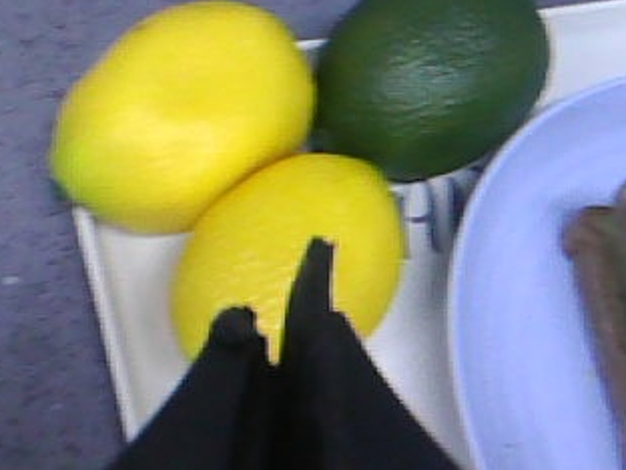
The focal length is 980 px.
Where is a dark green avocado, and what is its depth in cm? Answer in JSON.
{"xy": [432, 67], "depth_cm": 30.0}
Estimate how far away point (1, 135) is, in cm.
32.7
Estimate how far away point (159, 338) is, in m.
0.30
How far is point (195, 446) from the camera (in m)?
0.09
